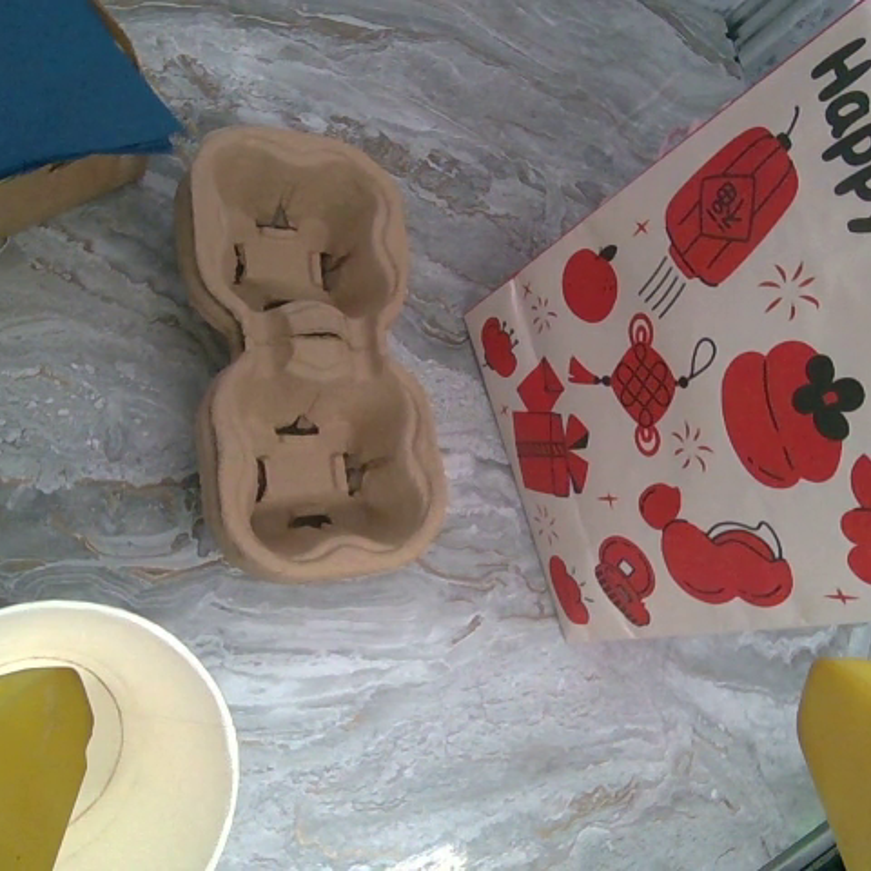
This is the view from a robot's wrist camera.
| distance, fingertips to the empty two-pocket cardboard carrier @ (316, 363) | 24.3 cm |
